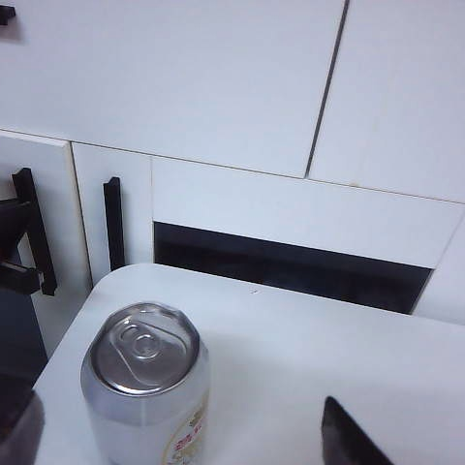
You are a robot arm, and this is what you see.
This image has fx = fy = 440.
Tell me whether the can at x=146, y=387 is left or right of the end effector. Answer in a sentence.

Relative to my fingers, the can at x=146, y=387 is on my left.

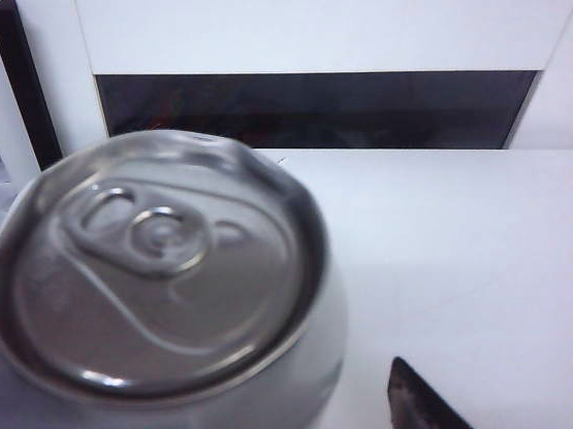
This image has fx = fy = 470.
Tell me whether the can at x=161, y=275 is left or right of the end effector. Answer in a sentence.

Relative to my fingers, the can at x=161, y=275 is on my left.

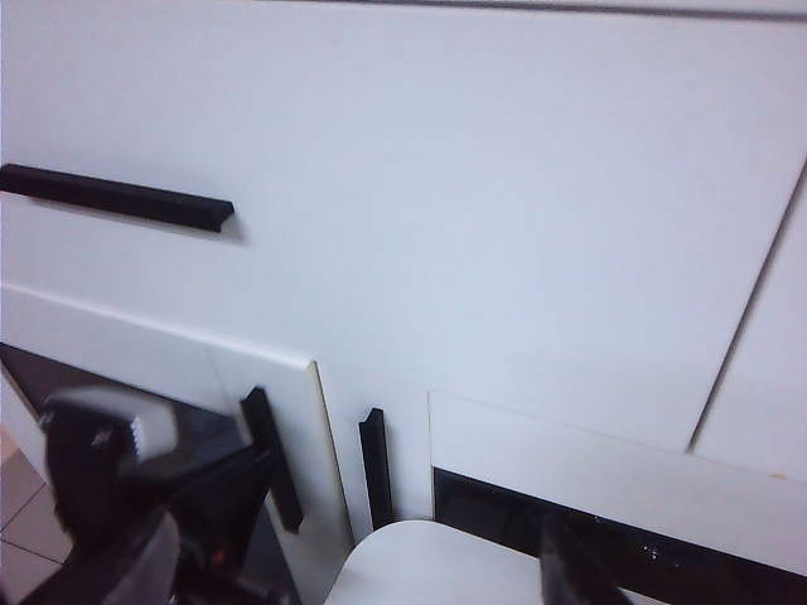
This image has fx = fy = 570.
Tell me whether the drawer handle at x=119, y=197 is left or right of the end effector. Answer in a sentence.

Relative to my fingers, the drawer handle at x=119, y=197 is on my left.

